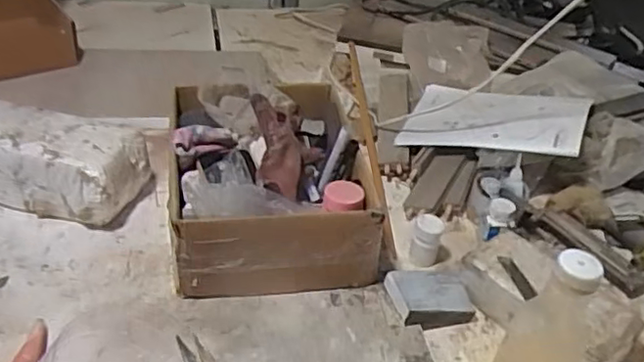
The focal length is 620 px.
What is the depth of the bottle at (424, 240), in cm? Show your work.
Edges: (430, 213), (423, 267)
Actual size ≈ 7.5 cm
Apparent size = √((430 - 423)² + (267 - 213)²) = 54 px
Depth = focal length · actual size / apparent size = 620 · 7.5 / 54 = 86.1 cm
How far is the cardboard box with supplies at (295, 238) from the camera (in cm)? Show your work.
Edges: (169, 212), (384, 212)
Actual size ≈ 29.7 cm
Apparent size = 384 - 169 = 215 px
Depth = focal length · actual size / apparent size = 620 · 29.7 / 215 = 85.6 cm
